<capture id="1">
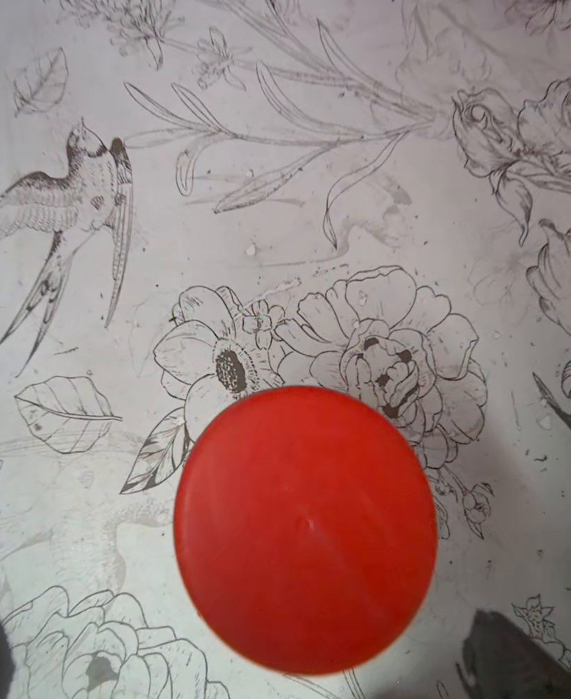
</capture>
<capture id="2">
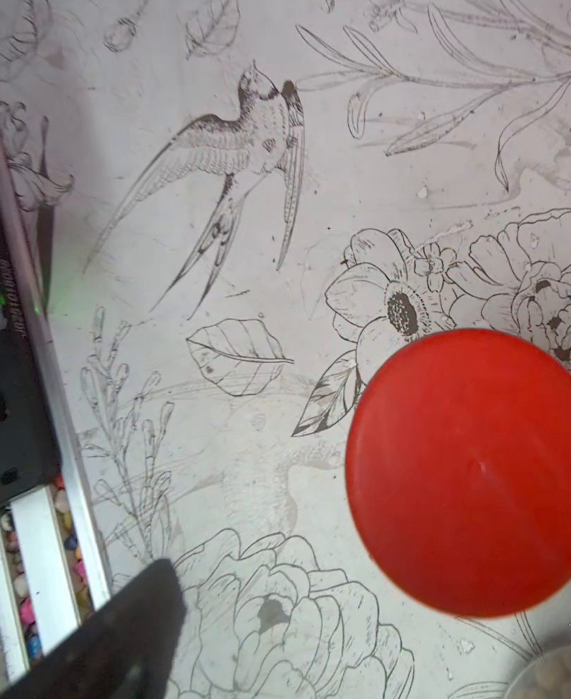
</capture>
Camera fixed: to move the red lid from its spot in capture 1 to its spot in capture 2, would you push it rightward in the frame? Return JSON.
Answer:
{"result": "yes"}
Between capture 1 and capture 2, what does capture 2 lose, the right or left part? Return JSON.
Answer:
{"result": "right"}
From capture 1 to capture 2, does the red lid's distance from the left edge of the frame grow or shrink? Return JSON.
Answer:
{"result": "grow"}
